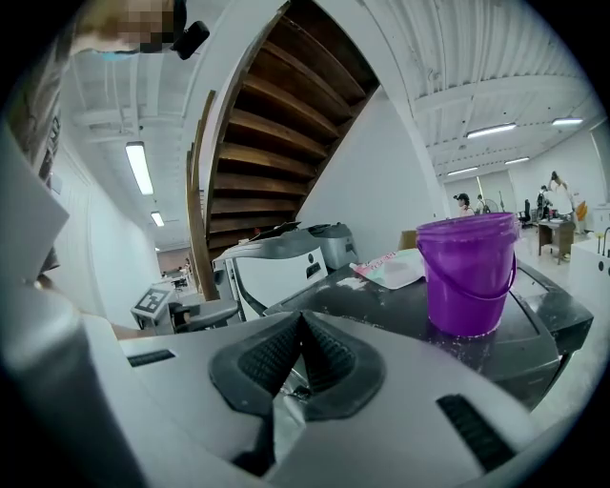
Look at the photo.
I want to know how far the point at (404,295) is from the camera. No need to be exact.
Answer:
30 cm
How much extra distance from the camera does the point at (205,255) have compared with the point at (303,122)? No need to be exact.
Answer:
28 cm
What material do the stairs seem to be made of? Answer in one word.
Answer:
Wood
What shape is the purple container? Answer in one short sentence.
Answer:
It is roughly cylindrical, narrowing slightly towards the bottom.
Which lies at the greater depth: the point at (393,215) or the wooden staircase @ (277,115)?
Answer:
the point at (393,215)
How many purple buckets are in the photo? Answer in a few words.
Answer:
Just one
